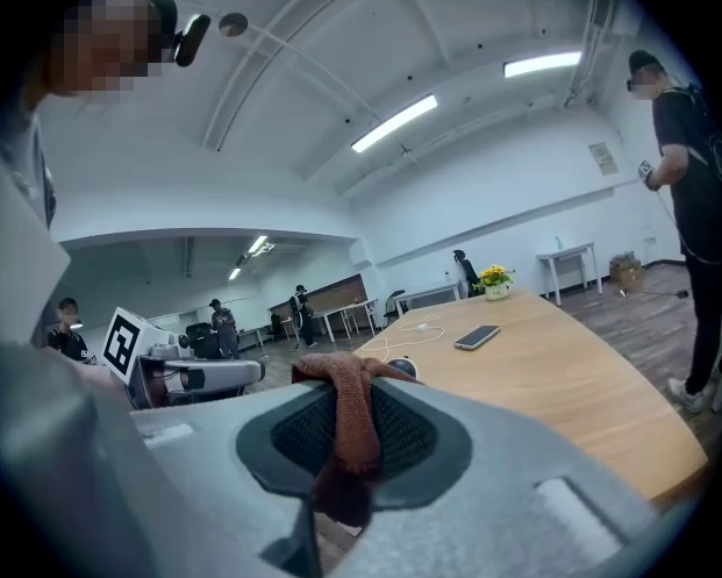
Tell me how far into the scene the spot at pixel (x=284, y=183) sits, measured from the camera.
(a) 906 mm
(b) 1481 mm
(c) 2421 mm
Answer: c
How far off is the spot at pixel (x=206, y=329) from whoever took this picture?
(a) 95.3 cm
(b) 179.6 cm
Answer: b
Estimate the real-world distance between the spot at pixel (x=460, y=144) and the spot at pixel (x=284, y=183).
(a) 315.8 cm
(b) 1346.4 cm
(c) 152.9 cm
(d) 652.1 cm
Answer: a
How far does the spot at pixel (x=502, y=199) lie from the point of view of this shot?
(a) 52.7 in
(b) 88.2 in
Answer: b
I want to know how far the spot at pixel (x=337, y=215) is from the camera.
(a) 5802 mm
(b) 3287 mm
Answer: b
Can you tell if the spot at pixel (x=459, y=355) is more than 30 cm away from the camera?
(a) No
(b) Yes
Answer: b
